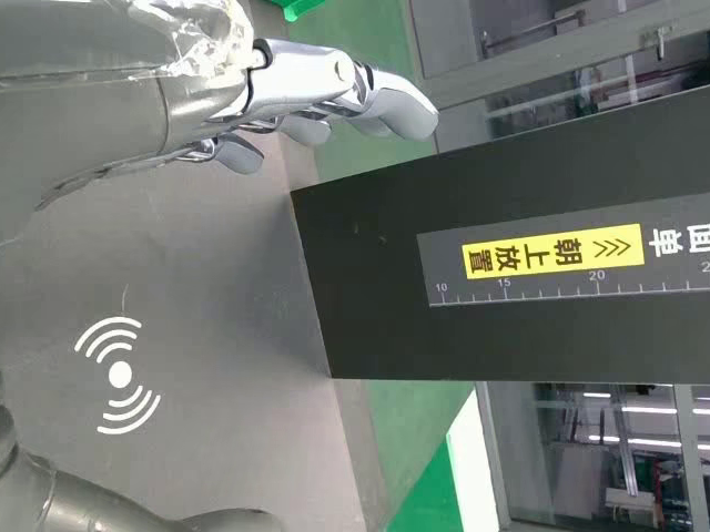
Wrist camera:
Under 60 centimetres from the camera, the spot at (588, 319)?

yes

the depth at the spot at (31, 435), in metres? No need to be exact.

The camera is 0.18 metres from the spot at (31, 435).

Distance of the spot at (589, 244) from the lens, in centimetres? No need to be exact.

Roughly 27 centimetres.

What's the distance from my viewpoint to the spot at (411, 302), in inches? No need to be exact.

13 inches.

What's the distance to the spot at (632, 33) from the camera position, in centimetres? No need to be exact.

About 222 centimetres from the camera.

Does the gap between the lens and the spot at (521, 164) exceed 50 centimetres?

no

